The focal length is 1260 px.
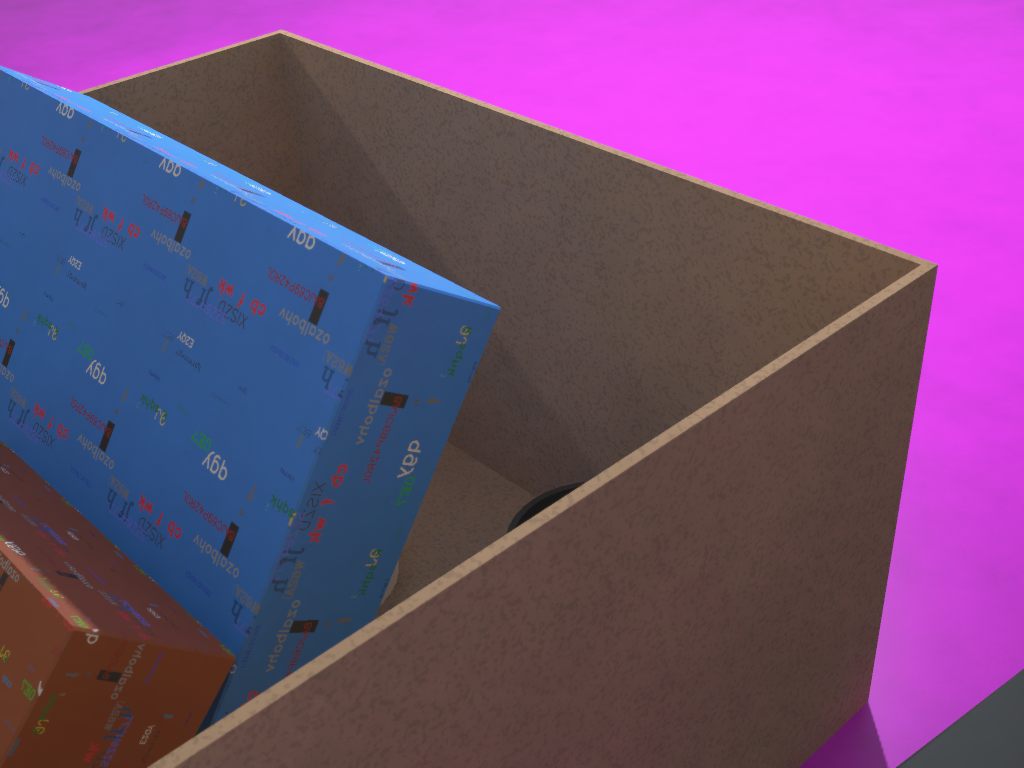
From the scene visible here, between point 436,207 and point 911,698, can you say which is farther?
point 436,207

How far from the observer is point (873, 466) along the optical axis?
466 mm

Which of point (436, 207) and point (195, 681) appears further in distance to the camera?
point (436, 207)

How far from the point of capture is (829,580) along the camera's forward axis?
0.478 m

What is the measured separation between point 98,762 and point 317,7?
3.992 feet

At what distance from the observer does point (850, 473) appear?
454mm

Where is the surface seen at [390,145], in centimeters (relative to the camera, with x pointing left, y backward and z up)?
(6.3, -64.9, 12.3)

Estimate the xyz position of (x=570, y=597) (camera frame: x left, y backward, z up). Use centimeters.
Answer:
(-1.6, -35.6, -6.0)

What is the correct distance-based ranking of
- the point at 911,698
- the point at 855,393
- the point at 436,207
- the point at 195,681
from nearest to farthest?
the point at 195,681 → the point at 855,393 → the point at 911,698 → the point at 436,207

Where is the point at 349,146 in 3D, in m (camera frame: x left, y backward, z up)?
(0.087, -0.678, 0.128)

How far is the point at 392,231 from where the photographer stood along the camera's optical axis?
2.236 ft

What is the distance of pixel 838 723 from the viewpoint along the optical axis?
545 millimetres

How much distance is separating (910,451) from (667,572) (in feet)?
1.200

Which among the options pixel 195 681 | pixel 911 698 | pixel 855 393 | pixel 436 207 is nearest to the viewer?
pixel 195 681

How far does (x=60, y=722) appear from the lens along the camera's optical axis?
350mm

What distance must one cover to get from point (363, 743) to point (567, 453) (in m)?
0.342

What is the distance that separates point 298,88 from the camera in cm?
69.2

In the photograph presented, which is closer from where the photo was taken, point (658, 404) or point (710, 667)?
point (710, 667)

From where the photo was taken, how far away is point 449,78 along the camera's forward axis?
4.058 feet

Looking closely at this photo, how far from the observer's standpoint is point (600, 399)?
1.990 feet

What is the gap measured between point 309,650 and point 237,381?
9.2cm

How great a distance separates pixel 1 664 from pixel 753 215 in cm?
30.6

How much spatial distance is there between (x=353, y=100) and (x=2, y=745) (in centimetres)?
40.3
